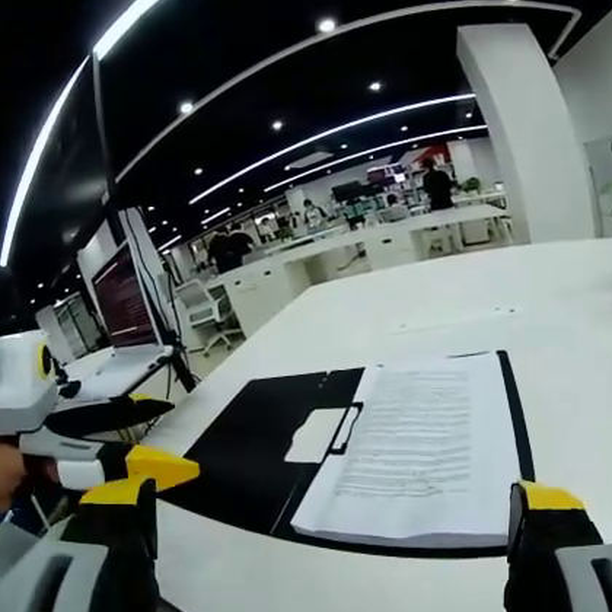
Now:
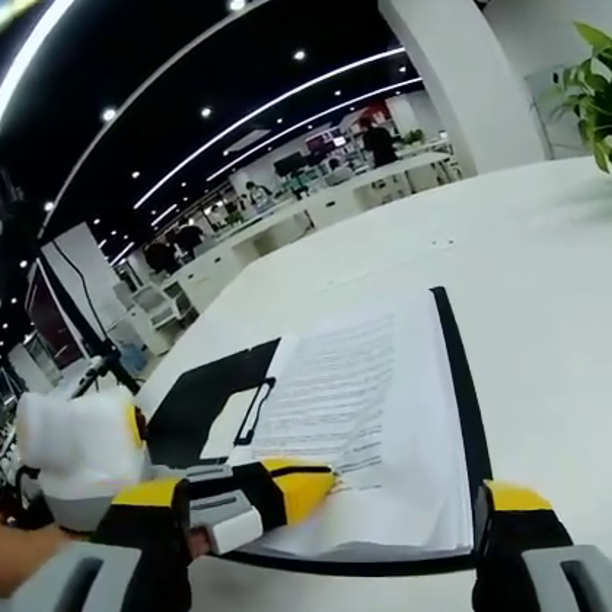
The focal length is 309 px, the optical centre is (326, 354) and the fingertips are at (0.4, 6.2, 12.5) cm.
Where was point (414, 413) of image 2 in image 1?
[486, 446]
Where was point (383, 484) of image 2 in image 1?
[466, 492]
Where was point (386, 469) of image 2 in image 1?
[467, 482]
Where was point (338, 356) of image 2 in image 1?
[418, 393]
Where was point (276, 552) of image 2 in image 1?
[361, 537]
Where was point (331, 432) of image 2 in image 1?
[419, 450]
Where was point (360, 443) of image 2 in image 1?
[445, 462]
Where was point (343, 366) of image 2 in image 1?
[423, 401]
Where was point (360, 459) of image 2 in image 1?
[447, 473]
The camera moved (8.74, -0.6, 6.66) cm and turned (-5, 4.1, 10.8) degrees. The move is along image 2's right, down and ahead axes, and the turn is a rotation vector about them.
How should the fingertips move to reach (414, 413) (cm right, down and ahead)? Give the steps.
Match in image 1: (486, 446)
Lens distortion: too large to triangulate
Estimated depth ≈ 22.1 cm
Right of the camera ≈ 6.6 cm
Down from the camera ≈ 4.3 cm
Offset = (right, down, depth) - fingertips = (6.6, 4.3, 22.1) - (0.4, 6.2, 12.5) = (6.2, -1.9, 9.6) cm
Between the fingers? no
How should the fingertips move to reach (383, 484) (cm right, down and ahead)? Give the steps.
Match in image 1: (466, 492)
Lens distortion: too large to triangulate
Estimated depth ≈ 18.4 cm
Right of the camera ≈ 3.7 cm
Down from the camera ≈ 8.3 cm
Offset = (right, down, depth) - fingertips = (3.7, 8.3, 18.4) - (0.4, 6.2, 12.5) = (3.3, 2.1, 5.9) cm
Between the fingers? no
